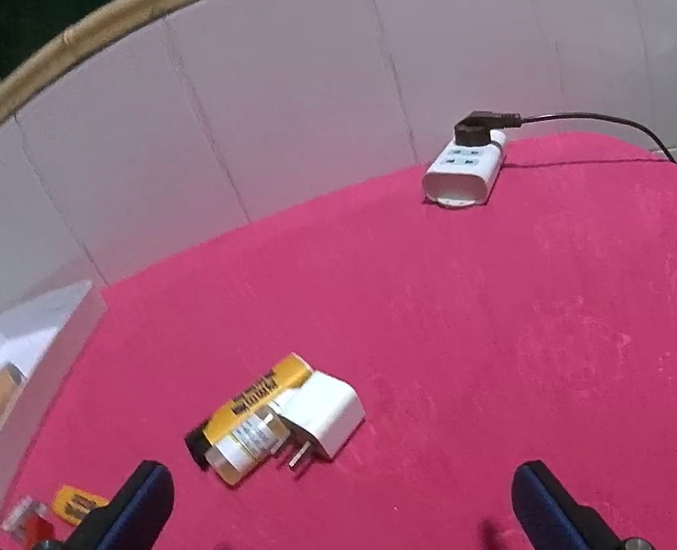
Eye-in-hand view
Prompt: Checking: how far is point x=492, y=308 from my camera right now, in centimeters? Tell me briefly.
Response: Roughly 21.8 cm.

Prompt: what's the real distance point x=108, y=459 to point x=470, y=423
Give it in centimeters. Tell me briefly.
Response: Looks like 22.0 cm.

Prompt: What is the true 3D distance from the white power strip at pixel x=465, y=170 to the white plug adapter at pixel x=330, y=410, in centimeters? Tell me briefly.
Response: 23.2 cm

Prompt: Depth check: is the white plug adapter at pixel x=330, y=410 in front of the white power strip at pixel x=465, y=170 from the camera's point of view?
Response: yes

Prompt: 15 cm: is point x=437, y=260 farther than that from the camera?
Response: yes

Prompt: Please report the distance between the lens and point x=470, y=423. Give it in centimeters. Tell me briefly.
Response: Point x=470, y=423 sits about 16.4 cm away.

